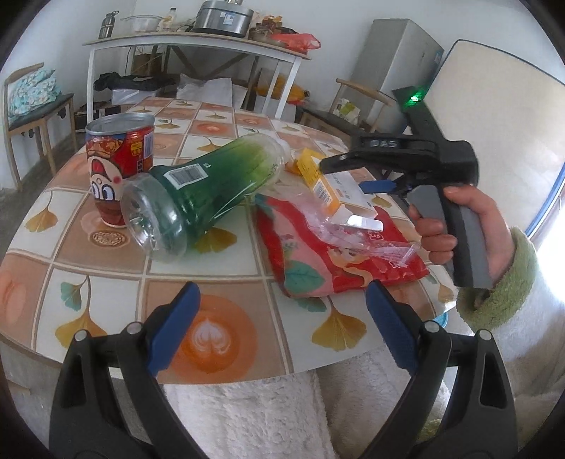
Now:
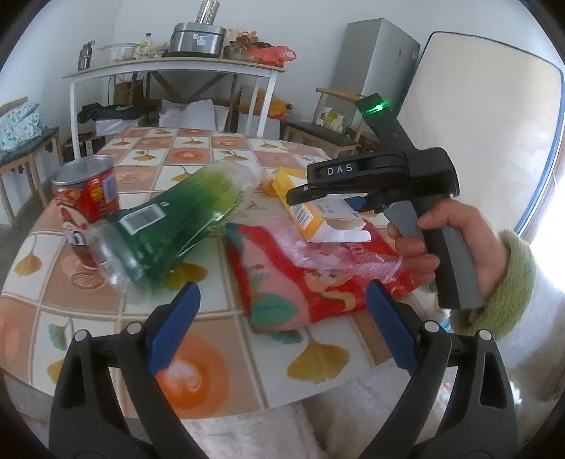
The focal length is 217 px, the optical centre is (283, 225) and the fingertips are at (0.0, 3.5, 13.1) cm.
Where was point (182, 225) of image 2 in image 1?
[221, 188]
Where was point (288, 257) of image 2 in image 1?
[314, 232]
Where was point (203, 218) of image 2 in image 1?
[241, 185]
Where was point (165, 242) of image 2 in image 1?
[207, 200]
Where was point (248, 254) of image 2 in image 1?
[279, 224]
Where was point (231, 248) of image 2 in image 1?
[261, 217]
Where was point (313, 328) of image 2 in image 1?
[336, 298]
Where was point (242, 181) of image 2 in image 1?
[276, 155]
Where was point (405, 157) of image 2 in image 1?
[436, 145]
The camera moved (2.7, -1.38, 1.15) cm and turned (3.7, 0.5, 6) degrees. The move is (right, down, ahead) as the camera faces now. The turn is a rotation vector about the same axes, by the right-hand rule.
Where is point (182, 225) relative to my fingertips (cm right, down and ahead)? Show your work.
Same point in image 1: (221, 188)
Lens distortion: too large to triangulate
Estimated depth: about 15.7 cm
Right of the camera: about -8.0 cm
Down from the camera: about 0.0 cm
Offset = (right, down, depth) - fingertips = (-8.0, 0.0, 15.7) - (0.0, 3.5, 13.1) = (-8.0, -3.5, 2.6) cm
Is that point where the fingertips would close? no
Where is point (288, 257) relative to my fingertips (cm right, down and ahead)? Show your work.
Same point in image 1: (314, 232)
Lens distortion: small
Without the rotation = (314, 232) rotated by (-3.7, -0.5, -6) degrees = (313, 243)
Shift in x = 313 - 288 = 25 px
Pixels from centre = 313 - 283 = 30 px
Depth = (focal length * move right - pixels from centre * move ahead) / shift = (217 * 2.7 - 30 * 1.15) / 25 = (585.9 - 34.5) / 25 = 551.4 / 25 = 22.1 cm
Right of the camera = (x - centre x) * depth / focal length = (288 - 283) * 22.1 / 217 = 0.5 cm
Down from the camera = (y - centre y) * depth / focal length = (257 - 225) * 22.1 / 217 = 3.3 cm
Offset = (right, down, depth) - fingertips = (0.5, 3.3, 22.1) - (0.0, 3.5, 13.1) = (0.5, -0.2, 9.0) cm
Is that point where the fingertips would close? no
